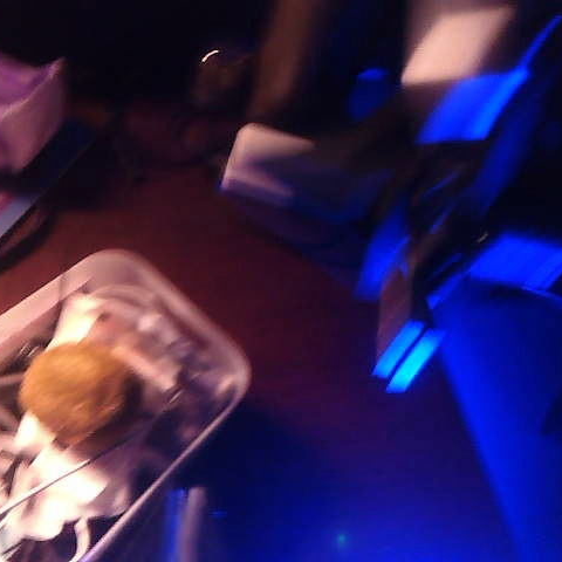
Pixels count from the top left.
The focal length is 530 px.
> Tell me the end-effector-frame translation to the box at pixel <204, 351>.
Left 14 millimeters, down 126 millimeters and forward 213 millimeters.
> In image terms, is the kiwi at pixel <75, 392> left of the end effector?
Yes.
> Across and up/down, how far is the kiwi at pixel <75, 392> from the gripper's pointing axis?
Left 84 millimeters and down 121 millimeters.
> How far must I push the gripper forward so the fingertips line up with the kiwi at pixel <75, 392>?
168 millimeters.
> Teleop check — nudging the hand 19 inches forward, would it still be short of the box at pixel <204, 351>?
No.
